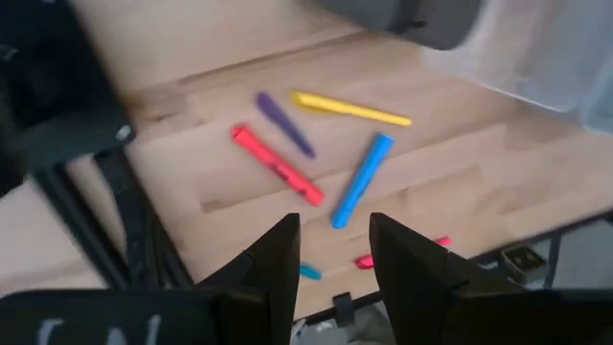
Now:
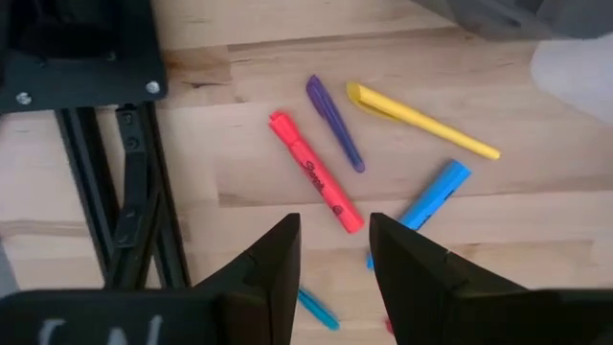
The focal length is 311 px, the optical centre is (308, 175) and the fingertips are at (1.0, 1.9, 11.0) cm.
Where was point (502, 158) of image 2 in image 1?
[413, 123]
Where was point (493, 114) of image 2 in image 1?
[402, 92]
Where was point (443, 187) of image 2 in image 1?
[376, 155]
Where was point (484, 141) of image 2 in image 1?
[398, 114]
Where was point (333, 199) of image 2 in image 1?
[298, 185]
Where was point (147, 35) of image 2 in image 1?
[102, 88]
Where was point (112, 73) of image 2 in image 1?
[80, 128]
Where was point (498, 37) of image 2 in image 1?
[395, 36]
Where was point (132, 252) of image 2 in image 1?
[150, 274]
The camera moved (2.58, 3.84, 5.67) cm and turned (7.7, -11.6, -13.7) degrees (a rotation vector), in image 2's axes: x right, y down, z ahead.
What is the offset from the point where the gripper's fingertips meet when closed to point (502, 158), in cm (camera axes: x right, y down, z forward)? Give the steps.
In image 1: (413, 123)
Lens distortion: small
With the camera's turn undone = (413, 123) rotated by (-7.7, 11.6, 13.7) degrees = (493, 199)
Disparity in y = 199 − 158 = 41 px
Pixels from centre = 199 − 175 = 24 px
Depth = (focal length × move down − pixels from centre × move ahead) / disparity = (311 × 3.84 − 24 × 5.67) / 41 = (1194.24 − 136.08) / 41 = 1058.16 / 41 = 25.8 cm
Right of the camera = (x − centre x) × depth / focal length = (502 − 308) × 25.8 / 311 = 16.1 cm
Down from the camera = (y − centre y) × depth / focal length = (158 − 175) × 25.8 / 311 = -1.4 cm
Offset = (right, down, depth) − fingertips = (16.1, -1.4, 25.8) − (1.0, 1.9, 11.0) = (15.1, -3.3, 14.8) cm
Would closing now pinch that exact spot? no
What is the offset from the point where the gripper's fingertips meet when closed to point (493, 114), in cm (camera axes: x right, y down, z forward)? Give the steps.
In image 1: (402, 92)
Lens distortion: small
With the camera's turn undone = (402, 92) rotated by (-7.7, 11.6, 13.7) degrees = (486, 164)
Disparity in y = 164 − 114 = 50 px
Pixels from centre = 164 − 175 = -11 px
Depth = (focal length × move down − pixels from centre × move ahead) / disparity = (311 × 3.84 − (-11) × 5.67) / 50 = (1194.24 − (-62.37)) / 50 = 1256.61 / 50 = 25.1 cm
Right of the camera ≈ 15.1 cm
Down from the camera ≈ -5.0 cm
Offset = (right, down, depth) − fingertips = (15.1, -5.0, 25.1) − (1.0, 1.9, 11.0) = (14.1, -6.9, 14.1) cm
Would closing now pinch that exact spot? no
